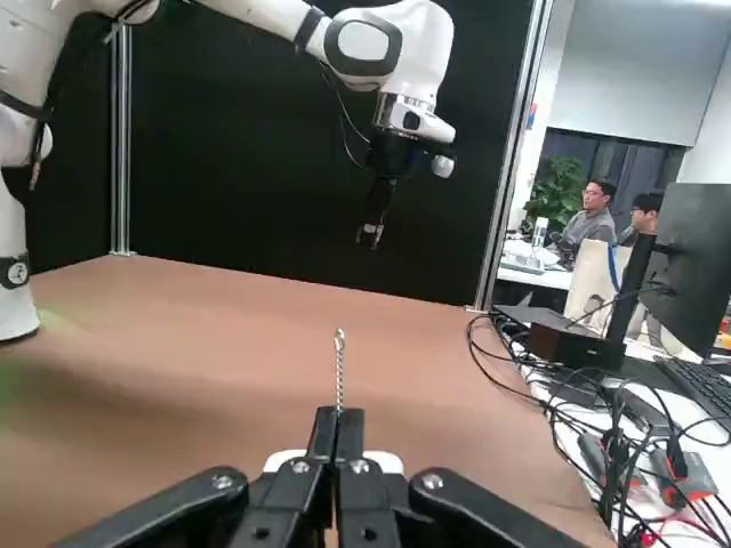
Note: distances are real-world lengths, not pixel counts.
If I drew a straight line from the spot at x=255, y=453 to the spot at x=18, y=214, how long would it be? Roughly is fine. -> 60 centimeters
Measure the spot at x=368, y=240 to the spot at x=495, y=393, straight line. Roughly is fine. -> 41 centimeters
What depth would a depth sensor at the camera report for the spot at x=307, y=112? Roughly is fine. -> 129 centimeters
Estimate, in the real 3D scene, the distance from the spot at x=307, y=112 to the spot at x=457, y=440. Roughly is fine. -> 100 centimeters
